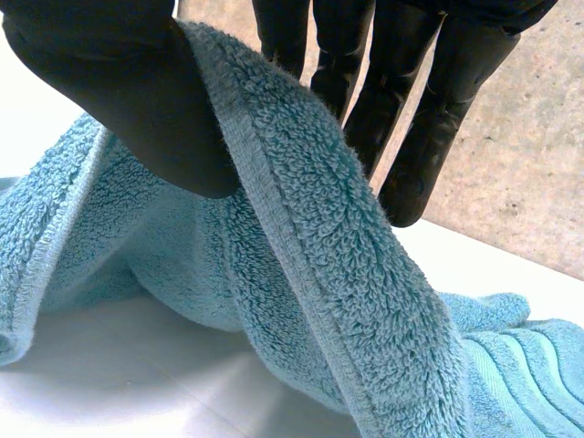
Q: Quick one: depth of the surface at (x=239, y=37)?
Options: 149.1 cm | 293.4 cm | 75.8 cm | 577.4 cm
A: 75.8 cm
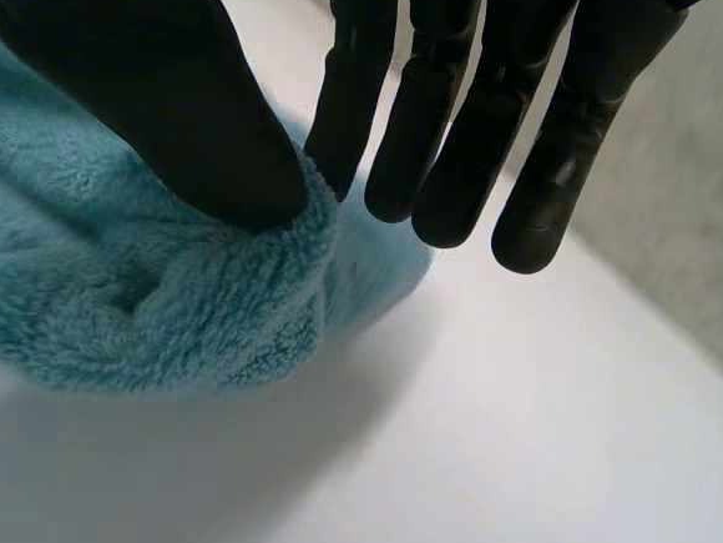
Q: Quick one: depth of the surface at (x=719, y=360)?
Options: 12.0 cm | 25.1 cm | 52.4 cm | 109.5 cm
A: 52.4 cm
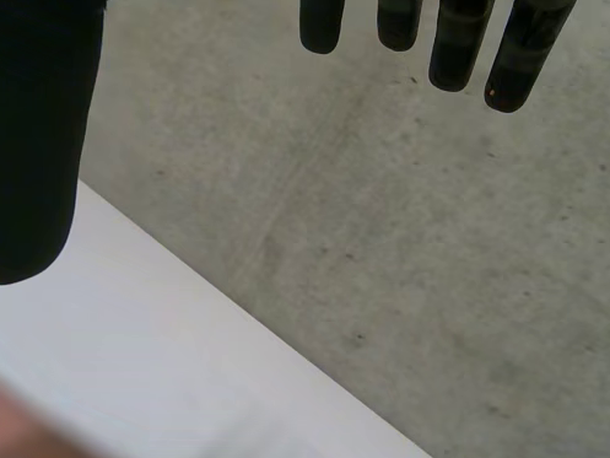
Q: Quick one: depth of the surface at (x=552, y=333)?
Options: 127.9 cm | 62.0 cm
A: 62.0 cm
